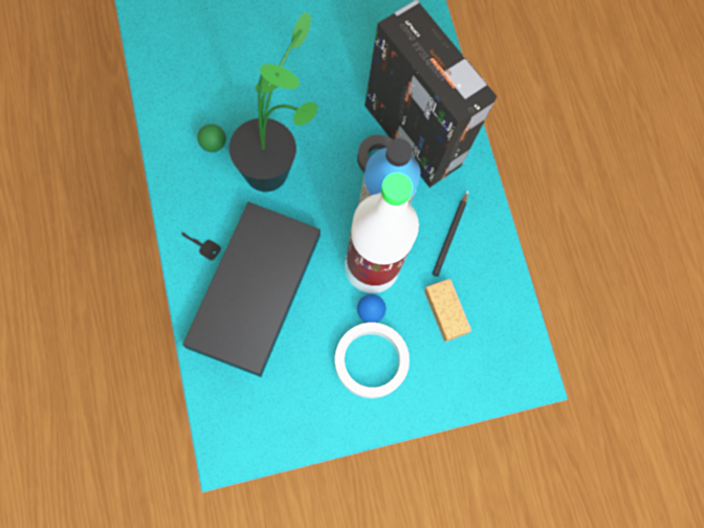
| depth of the box near (425, 91) (cm) | 87.7 |
| camera range to the ball near (212, 137) (cm) | 101.3 |
| more remote of the pencil near (449, 236) and the bottle near (381, 236) | pencil |
| the surface at (305, 29) camera distance (cm) | 86.2 |
| the surface at (477, 129) depth estimate (cm) | 93.7 |
| closer one (the surface at (496, 284), the surface at (578, 215)) | surface at (496, 284) |
| camera depth of the surface at (346, 207) (cm) | 103.8 |
